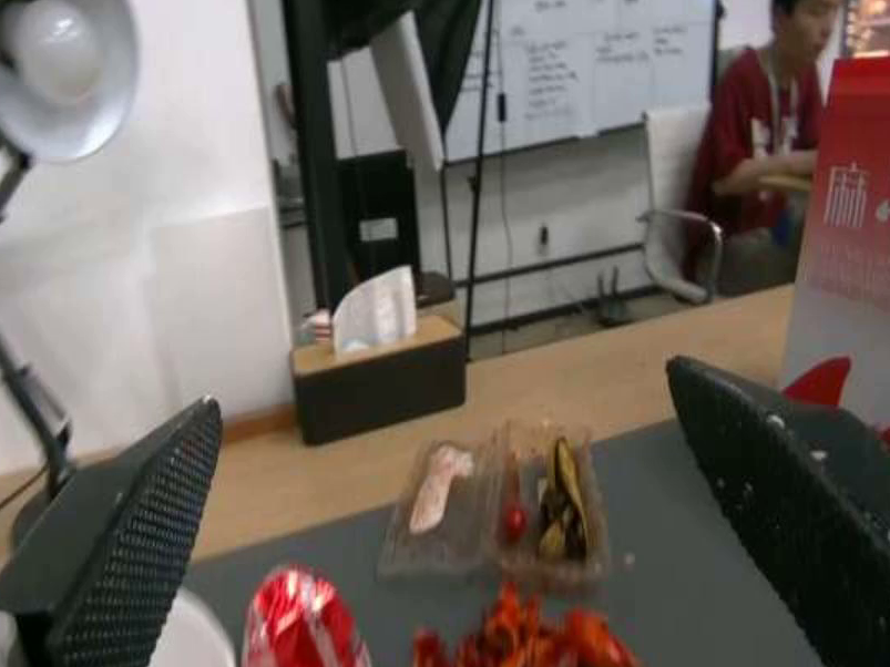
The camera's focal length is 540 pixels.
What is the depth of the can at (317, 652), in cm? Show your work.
Actual size ≈ 9.0 cm
Edge pixels: (243, 652), (368, 652)
Size in pixels = 368 - 243 = 125 px
Depth = focal length * actual size / size in pixels = 540 * 9.0 / 125 = 38.9 cm
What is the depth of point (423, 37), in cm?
121.5
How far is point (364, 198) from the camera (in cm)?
271.5
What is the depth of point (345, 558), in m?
0.511
